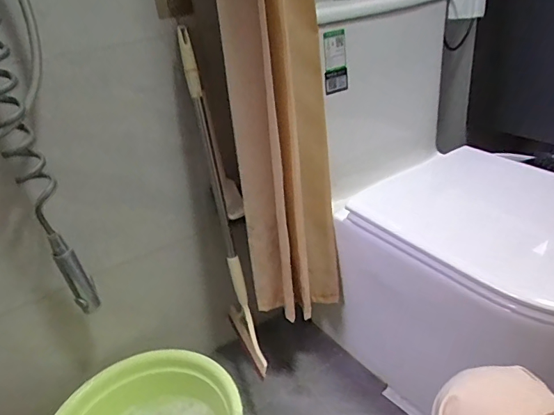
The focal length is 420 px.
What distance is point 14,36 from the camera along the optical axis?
612mm

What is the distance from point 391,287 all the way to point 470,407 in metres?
0.34

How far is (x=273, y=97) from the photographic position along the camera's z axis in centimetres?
69.2

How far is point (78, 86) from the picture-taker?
2.308ft

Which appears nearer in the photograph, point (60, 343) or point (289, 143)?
point (289, 143)

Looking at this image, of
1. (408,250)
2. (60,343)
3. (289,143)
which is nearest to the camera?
(408,250)

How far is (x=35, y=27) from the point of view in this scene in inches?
24.19

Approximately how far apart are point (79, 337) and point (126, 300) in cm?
11.2

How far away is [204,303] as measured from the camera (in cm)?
97.1

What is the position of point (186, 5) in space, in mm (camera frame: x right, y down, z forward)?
(-162, -360, 753)

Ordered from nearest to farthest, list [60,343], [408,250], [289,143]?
1. [408,250]
2. [289,143]
3. [60,343]

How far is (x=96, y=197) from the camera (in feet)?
2.60

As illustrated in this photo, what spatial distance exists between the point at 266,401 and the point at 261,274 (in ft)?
0.94

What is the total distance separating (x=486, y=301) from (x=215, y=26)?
587 millimetres

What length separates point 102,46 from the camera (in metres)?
0.70

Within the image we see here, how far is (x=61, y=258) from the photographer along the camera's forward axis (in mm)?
724

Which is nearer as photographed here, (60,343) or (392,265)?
(392,265)

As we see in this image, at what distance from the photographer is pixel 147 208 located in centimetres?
85.6

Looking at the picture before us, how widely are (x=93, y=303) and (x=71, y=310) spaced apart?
68mm

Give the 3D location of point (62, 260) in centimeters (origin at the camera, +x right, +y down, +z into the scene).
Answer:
(-36.9, 9.0, 72.6)

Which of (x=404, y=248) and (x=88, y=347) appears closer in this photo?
(x=404, y=248)

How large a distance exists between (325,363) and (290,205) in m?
0.43

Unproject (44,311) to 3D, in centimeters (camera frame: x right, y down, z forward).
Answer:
(-44.0, 19.7, 80.1)
